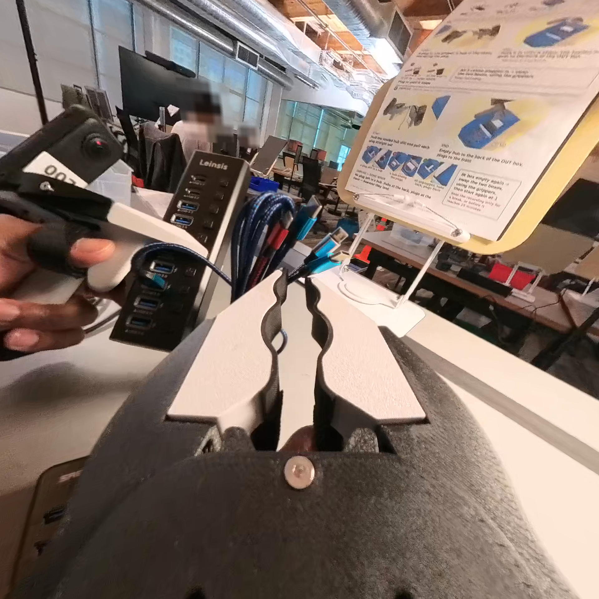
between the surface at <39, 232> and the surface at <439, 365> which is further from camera the surface at <439, 365>
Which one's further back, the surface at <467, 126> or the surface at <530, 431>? the surface at <467, 126>
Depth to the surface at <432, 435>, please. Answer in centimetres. roughly 6.2 centimetres
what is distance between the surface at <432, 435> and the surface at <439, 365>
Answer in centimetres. roughly 34.3 centimetres
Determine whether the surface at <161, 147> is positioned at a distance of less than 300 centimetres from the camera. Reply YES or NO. YES
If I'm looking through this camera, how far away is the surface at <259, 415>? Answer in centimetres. roughly 7.2 centimetres
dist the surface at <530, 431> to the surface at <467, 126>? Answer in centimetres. roughly 42.1 centimetres
